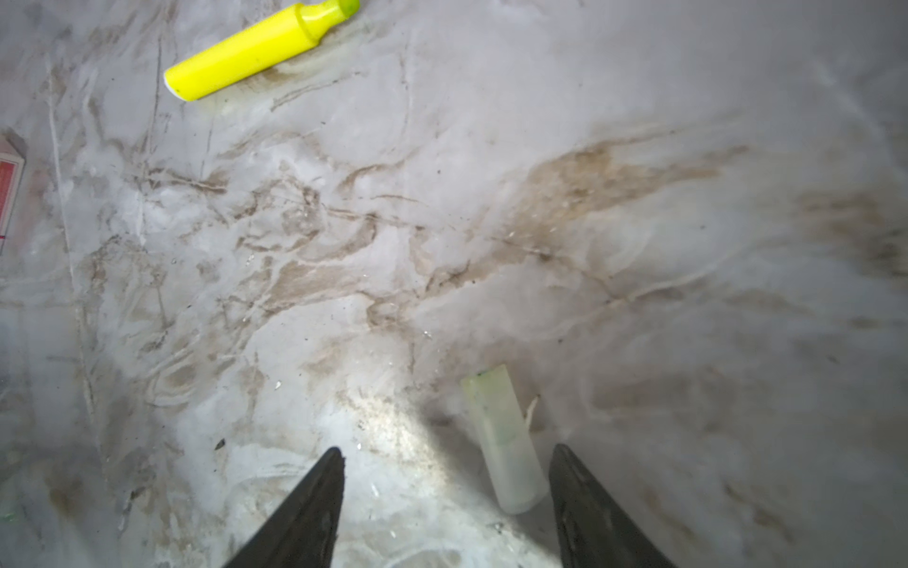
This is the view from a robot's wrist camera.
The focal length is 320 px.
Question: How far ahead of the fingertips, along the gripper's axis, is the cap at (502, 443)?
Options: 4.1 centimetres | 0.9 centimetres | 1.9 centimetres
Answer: 0.9 centimetres

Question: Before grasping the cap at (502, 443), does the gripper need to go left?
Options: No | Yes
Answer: No

